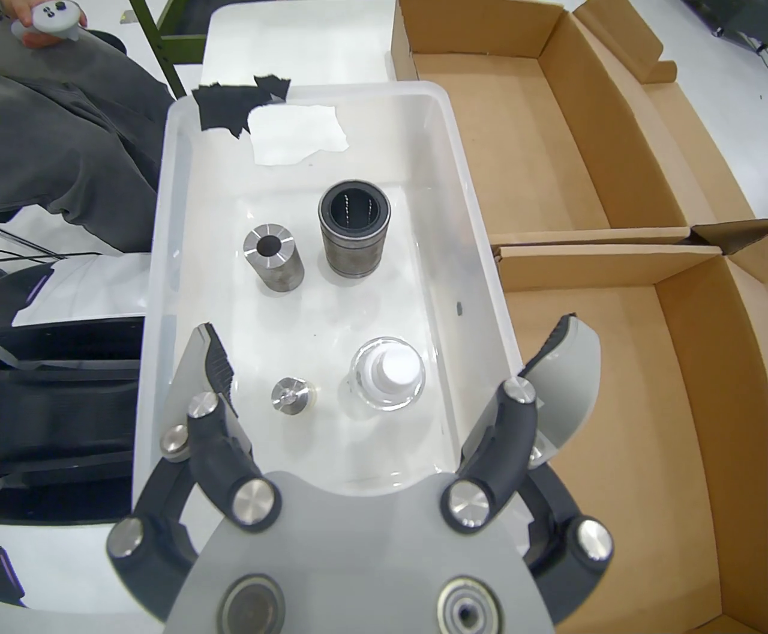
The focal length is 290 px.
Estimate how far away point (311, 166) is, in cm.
25.9
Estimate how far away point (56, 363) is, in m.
0.497
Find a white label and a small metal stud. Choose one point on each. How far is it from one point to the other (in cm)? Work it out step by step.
White label: at (297, 134), depth ≈ 22.7 cm
Small metal stud: at (290, 394), depth ≈ 18.4 cm
Difference in the image plane ≈ 19.4 cm
Depth difference = 22.7 - 18.4 = 4.3 cm
Distance = √(difference in the image plane² + depth difference²) = √(19.4² + 4.3²) = 19.9 cm
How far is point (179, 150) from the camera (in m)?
0.187
